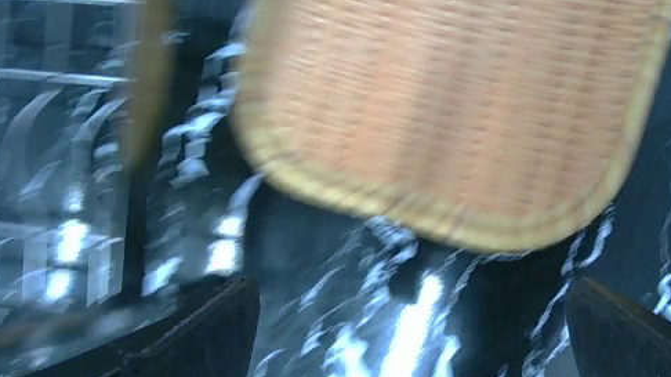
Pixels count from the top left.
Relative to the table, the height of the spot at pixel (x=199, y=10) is 0 mm.
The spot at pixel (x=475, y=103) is 30 mm above the table.
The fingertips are 154 mm off the table.
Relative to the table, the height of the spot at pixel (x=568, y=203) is 40 mm.
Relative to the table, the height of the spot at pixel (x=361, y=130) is 30 mm.
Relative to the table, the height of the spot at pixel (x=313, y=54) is 29 mm.
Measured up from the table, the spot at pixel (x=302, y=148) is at 33 mm.
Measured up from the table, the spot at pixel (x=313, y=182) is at 34 mm.
